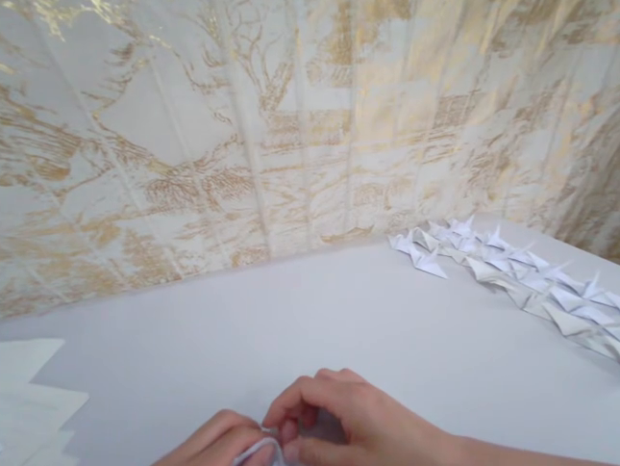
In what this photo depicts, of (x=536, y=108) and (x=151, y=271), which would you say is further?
(x=536, y=108)

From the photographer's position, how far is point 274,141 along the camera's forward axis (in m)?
0.345

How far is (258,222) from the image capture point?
1.418 feet

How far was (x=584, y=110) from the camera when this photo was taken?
1.660ft

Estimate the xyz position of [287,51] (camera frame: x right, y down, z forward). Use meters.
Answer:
(-0.023, -0.239, 0.278)

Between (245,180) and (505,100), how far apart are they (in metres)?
0.445

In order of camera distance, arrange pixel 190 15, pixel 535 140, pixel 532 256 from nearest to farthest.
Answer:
1. pixel 190 15
2. pixel 532 256
3. pixel 535 140

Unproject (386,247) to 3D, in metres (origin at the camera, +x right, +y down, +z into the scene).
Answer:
(0.133, 0.032, 0.517)

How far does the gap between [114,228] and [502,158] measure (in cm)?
65.8

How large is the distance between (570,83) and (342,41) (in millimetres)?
488

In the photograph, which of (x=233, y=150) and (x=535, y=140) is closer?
(x=233, y=150)

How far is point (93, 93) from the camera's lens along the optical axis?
0.263m

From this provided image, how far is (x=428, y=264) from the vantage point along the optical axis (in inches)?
18.28

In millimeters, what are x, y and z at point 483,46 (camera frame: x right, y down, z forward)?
(227, -324, 343)

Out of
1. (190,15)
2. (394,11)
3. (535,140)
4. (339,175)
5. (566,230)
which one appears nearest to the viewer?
(190,15)

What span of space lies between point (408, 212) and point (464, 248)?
0.128 m

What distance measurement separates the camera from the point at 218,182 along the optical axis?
0.363m

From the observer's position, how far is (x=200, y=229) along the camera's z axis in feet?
1.350

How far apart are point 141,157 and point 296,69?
0.198 metres

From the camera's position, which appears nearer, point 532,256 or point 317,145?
point 317,145

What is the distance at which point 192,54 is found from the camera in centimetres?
26.0

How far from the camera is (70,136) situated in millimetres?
285

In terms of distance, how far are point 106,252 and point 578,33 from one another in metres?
0.812
